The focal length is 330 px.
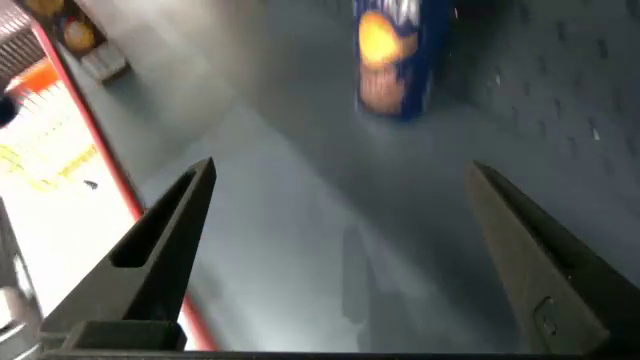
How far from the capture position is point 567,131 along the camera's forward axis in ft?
0.870

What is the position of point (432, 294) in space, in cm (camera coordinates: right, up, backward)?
(8.7, -8.7, -24.7)

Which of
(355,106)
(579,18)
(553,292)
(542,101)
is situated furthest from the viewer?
(355,106)

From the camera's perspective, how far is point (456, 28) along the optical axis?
0.907ft

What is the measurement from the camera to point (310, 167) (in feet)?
1.037

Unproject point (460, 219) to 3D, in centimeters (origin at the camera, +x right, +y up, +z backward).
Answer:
(11.9, -3.3, -27.2)

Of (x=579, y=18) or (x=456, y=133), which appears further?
(x=456, y=133)

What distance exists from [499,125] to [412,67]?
0.398 ft

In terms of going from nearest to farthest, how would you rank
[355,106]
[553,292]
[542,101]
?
[553,292] < [542,101] < [355,106]

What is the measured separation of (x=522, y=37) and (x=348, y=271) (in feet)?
0.728

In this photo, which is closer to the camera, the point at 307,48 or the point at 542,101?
the point at 542,101

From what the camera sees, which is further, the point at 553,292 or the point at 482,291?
the point at 482,291

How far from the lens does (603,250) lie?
0.247 meters

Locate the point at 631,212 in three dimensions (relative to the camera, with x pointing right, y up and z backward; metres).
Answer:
(0.247, -0.026, -0.256)

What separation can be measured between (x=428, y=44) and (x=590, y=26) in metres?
0.097

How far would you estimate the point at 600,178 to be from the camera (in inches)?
10.39

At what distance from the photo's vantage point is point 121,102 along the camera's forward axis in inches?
15.36

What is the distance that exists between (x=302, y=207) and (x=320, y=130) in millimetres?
87

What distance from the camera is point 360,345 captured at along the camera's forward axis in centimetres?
23.6

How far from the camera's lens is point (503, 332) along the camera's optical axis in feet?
0.748

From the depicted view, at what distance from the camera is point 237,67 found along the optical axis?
40.0cm

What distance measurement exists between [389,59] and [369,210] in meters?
0.125

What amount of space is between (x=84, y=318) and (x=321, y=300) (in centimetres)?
20.9
